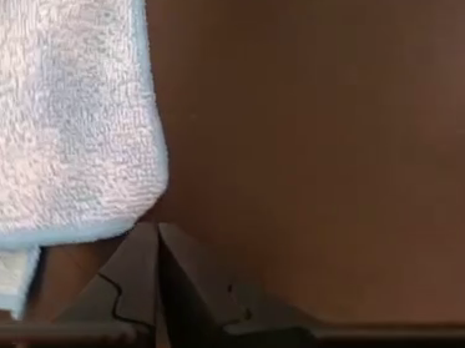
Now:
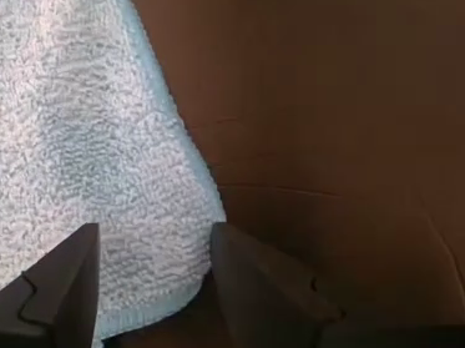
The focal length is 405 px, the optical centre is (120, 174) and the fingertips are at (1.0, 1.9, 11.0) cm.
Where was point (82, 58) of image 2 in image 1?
[91, 19]
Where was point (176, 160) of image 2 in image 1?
[142, 123]
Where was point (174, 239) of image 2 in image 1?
[123, 182]
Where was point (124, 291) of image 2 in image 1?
[72, 211]
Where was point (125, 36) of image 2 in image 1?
[129, 15]
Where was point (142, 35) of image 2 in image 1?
[143, 20]
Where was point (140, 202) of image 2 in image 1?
[104, 148]
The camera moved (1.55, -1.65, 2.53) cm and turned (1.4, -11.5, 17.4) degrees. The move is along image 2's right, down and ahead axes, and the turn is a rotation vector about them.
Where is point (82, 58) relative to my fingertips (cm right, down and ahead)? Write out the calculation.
Match in image 1: (91, 19)
Lens distortion: small
With the camera's turn undone = (91, 19) rotated by (-1.4, 11.5, -17.4) degrees = (128, 34)
Shift in x = 128 - 82 = 46 px
Pixels from centre = 128 - 120 = 8 px
Depth = (focal length * move right - pixels from centre * move ahead) / shift = (405 * 1.55 - 8 * 2.53) / 46 = (627.75 - 20.24) / 46 = 607.51 / 46 = 13.2 cm
Right of the camera = (x - centre x) * depth / focal length = (82 - 120) * 13.2 / 405 = -1.2 cm
Down from the camera = (y - centre y) * depth / focal length = (58 - 174) * 13.2 / 405 = -3.8 cm
Offset = (right, down, depth) - fingertips = (-1.2, -3.8, 13.2) - (1.0, 1.9, 11.0) = (-2.2, -5.7, 2.2) cm
Between the fingers? no
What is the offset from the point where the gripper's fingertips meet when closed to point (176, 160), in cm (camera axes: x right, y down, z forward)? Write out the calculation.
Match in image 1: (142, 123)
Lens distortion: small
With the camera's turn undone = (142, 123) rotated by (-1.4, 11.5, -17.4) degrees = (209, 115)
Shift in y = 115 - 160 = -45 px
Pixels from centre = 115 - 174 = -59 px
Depth = (focal length * move down - pixels from centre * move ahead) / shift = (405 * (-1.65) - (-59) * 2.53) / (-45) = (-668.25 - (-149.27)) / (-45) = -518.98 / (-45) = 11.5 cm
Right of the camera = (x - centre x) * depth / focal length = (176 - 120) * 11.5 / 405 = 1.6 cm
Down from the camera = (y - centre y) * depth / focal length = (160 - 174) * 11.5 / 405 = -0.4 cm
Offset = (right, down, depth) - fingertips = (1.6, -0.4, 11.5) - (1.0, 1.9, 11.0) = (0.6, -2.3, 0.5) cm
Between the fingers? no
